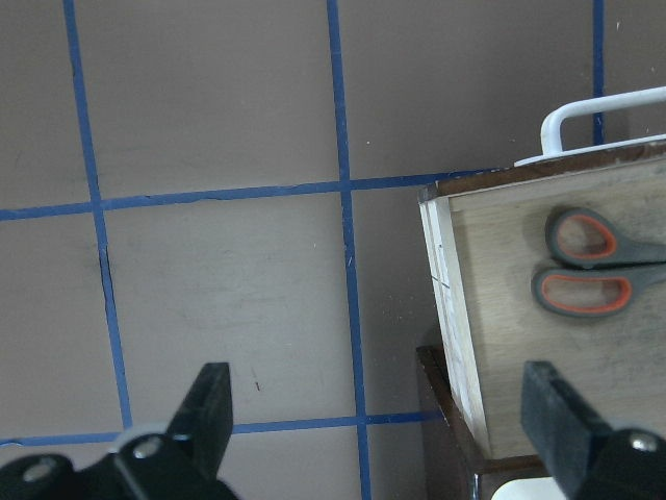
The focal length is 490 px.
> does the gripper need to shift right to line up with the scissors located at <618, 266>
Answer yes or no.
yes
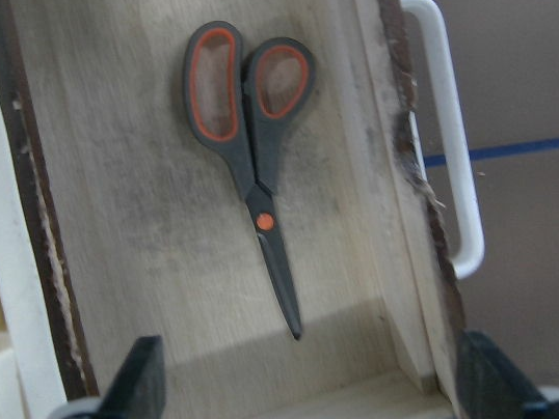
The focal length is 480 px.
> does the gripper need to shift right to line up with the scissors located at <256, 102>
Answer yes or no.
no
